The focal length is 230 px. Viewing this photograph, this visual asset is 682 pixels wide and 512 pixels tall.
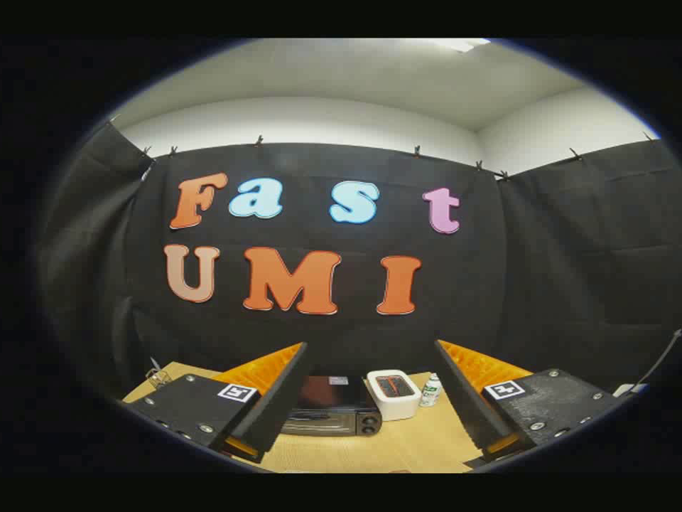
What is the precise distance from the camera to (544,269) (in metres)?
0.946

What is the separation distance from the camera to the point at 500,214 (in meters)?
1.230

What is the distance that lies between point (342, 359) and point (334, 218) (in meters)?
0.762

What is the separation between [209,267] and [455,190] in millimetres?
1414

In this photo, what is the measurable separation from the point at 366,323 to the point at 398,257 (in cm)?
38.9

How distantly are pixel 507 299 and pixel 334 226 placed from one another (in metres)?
1.149

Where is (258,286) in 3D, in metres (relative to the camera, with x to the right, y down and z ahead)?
(-0.378, 0.151, 1.003)

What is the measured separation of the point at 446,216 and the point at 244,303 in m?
1.153

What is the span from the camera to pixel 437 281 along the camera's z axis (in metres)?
1.097

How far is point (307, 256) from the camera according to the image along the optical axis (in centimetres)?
104.8

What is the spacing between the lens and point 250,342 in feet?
3.169

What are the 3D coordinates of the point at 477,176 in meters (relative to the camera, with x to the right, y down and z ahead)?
(0.883, -0.628, 1.268)

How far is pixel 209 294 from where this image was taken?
0.984 meters

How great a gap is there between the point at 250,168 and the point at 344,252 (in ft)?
2.383

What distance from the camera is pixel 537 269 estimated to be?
39.01 inches

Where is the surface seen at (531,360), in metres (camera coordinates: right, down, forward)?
(1.065, 0.685, 0.864)

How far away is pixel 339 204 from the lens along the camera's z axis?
1110mm

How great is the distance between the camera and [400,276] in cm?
107.7
